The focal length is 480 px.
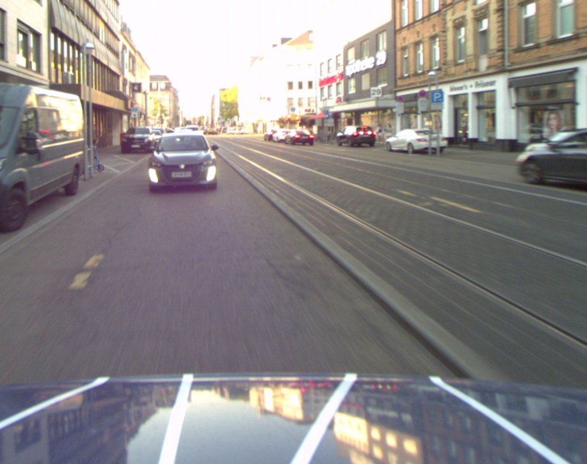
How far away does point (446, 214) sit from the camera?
364 inches

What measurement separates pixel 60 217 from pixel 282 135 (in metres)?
40.4

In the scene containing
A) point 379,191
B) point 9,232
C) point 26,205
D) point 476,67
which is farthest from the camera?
point 476,67

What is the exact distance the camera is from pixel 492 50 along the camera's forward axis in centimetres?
2735

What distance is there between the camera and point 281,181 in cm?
1394

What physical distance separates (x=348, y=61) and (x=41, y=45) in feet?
120

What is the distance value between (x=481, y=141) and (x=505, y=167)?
9.98 metres

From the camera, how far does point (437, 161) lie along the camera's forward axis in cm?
2421

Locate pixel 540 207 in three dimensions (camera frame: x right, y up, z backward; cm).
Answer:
(442, 60, -1031)

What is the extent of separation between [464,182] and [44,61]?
57.4 ft

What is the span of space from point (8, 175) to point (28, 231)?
1338 mm

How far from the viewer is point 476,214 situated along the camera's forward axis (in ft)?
30.6

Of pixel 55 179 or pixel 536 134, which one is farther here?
pixel 536 134

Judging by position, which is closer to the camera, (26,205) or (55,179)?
(26,205)

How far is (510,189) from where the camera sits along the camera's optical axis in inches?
499

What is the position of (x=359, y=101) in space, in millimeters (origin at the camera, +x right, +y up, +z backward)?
(5446, 11642, -43372)

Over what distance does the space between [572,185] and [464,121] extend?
21.3 metres

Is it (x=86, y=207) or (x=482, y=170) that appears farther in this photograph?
(x=482, y=170)

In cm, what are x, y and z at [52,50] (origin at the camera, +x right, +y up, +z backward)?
(-1149, 845, -2005)

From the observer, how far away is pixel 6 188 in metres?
6.42

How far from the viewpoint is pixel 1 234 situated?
6.55 m

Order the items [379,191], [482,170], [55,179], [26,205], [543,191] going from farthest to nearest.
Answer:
[482,170] > [543,191] > [379,191] > [55,179] > [26,205]

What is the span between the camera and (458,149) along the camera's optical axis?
31.1 metres
